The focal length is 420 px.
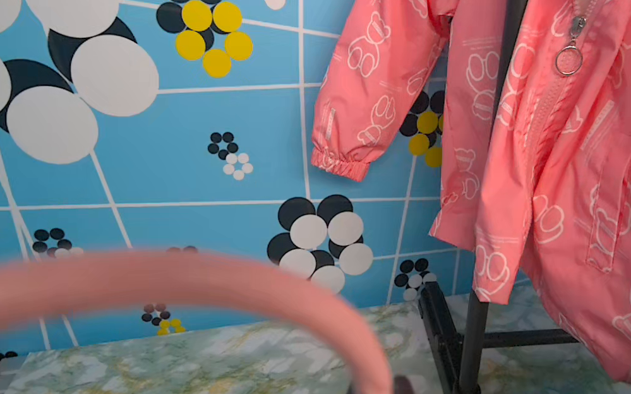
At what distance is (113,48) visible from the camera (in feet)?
1.691

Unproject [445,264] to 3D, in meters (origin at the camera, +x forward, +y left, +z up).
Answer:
(0.707, -0.226, -0.105)

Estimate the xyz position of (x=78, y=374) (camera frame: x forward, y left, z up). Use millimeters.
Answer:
(620, 301, -212)

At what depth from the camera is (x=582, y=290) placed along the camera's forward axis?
13.52 inches

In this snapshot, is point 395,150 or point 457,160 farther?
point 395,150

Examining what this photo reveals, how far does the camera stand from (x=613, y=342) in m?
0.337

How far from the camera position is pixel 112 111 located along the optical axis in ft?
1.794

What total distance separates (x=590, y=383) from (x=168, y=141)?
63.9 centimetres

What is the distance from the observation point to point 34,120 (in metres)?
0.548

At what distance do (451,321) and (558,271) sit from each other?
28.7cm

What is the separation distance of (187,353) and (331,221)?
26.3cm

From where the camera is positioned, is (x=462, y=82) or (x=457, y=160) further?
(x=457, y=160)

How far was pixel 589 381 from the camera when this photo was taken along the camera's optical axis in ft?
1.830

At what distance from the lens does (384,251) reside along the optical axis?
0.680 m

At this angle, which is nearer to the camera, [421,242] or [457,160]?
[457,160]

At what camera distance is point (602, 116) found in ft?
1.005

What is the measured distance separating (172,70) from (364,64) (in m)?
0.235

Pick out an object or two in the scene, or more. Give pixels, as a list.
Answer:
- pink hanger (86, 280)
